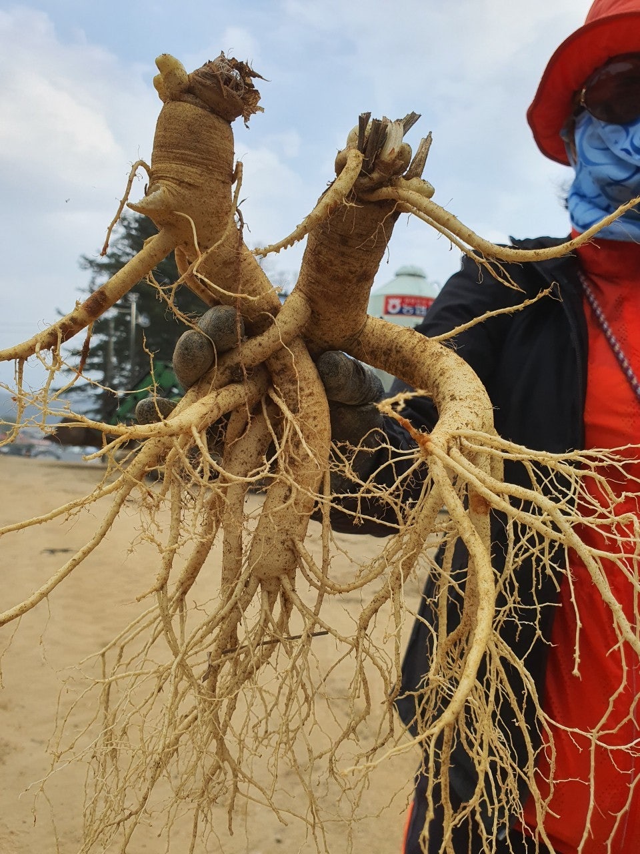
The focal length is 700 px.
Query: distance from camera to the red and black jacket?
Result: 77.5 cm
